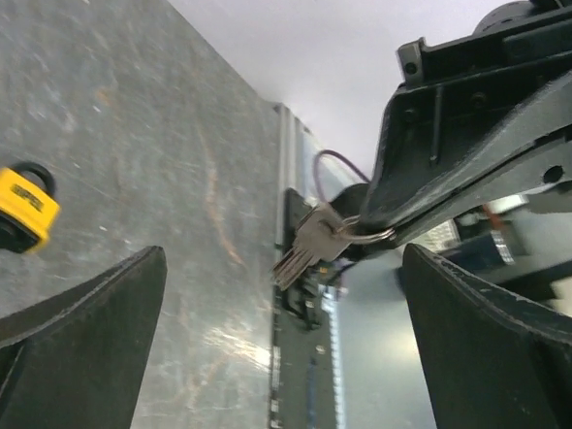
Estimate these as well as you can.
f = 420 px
Q: Pushing the yellow-and-black padlock leftward: does that bring it nearer the image centre?
A: no
Q: If tape were laid horizontally from the left edge of the picture, which would it reach using less tape, the small key at (319,245) or the yellow-and-black padlock?
A: the yellow-and-black padlock
Q: If they were matching objects, which would take up more pixels in this wrist-camera shot, the yellow-and-black padlock or the small key at (319,245)?
A: the small key
